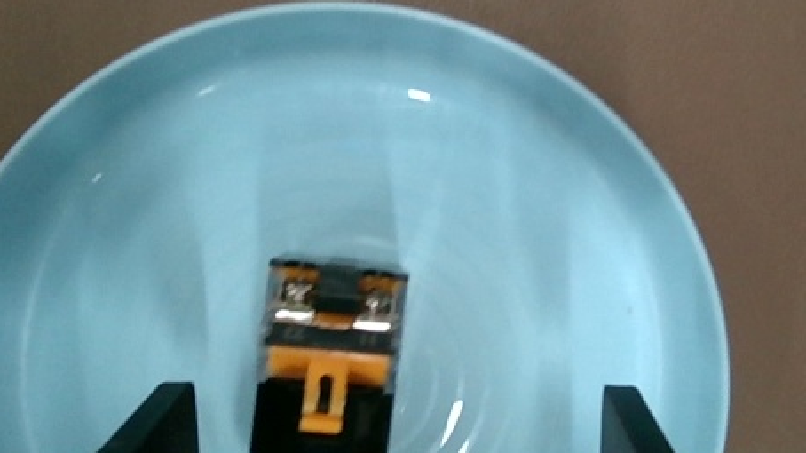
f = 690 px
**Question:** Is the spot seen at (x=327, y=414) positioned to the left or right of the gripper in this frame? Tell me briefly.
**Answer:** Hmm, left.

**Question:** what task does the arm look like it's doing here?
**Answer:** It looks like the gripper is lined up over a small part to pick it up or has just set it down.

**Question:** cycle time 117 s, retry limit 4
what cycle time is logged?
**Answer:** The logged cycle time is 117 s.

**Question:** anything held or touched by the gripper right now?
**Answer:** Nothing, the jaws look open

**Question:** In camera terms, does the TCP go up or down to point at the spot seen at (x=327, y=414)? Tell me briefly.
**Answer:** Direction: up.

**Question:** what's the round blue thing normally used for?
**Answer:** Serving or holding food

